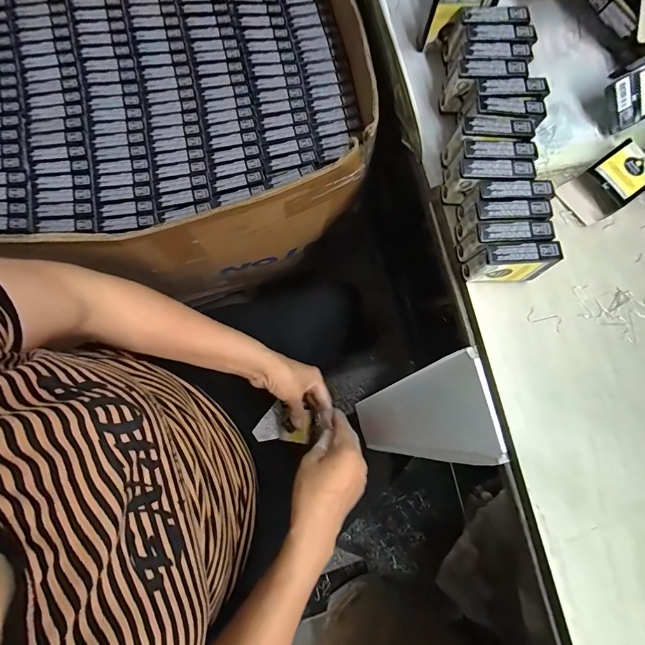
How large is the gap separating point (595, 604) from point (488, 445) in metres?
0.158

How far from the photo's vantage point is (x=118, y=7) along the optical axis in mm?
529

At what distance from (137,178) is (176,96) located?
13.4cm

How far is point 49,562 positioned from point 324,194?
0.448 m

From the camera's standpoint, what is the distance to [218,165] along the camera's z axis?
1.626 ft

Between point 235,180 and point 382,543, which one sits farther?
point 382,543

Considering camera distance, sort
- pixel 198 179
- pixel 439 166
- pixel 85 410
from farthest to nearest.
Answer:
pixel 198 179, pixel 439 166, pixel 85 410

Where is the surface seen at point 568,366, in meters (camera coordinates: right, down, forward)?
(0.249, 0.044, 0.384)

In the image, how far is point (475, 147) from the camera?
1.198ft

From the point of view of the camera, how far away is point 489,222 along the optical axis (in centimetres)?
35.0

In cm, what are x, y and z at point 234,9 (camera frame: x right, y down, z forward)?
(-12.7, -45.1, 54.5)

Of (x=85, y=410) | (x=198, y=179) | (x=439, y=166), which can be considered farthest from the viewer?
(x=198, y=179)

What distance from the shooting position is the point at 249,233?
1.729ft

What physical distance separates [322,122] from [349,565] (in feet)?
3.491

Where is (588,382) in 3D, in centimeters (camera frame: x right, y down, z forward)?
(26.7, 6.0, 37.9)

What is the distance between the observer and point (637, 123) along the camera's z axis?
0.442 m

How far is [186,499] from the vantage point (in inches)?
11.58

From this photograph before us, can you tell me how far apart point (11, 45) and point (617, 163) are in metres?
0.755

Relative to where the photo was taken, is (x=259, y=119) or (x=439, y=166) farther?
(x=259, y=119)

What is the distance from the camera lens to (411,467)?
1.055 m

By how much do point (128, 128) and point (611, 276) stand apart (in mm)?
609

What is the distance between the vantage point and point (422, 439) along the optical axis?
1.403 ft

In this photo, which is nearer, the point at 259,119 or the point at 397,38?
the point at 397,38
